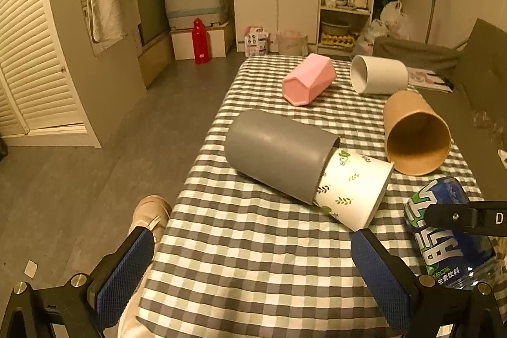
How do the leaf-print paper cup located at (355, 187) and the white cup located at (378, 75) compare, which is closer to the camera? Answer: the leaf-print paper cup
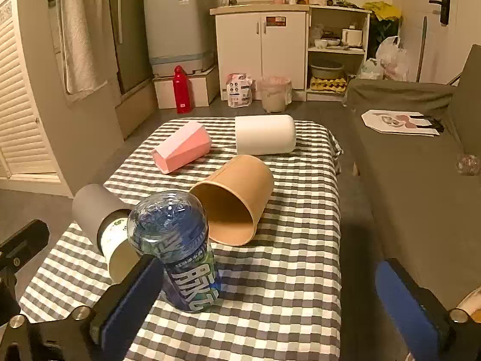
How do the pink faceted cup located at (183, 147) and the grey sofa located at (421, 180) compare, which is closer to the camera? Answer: the pink faceted cup
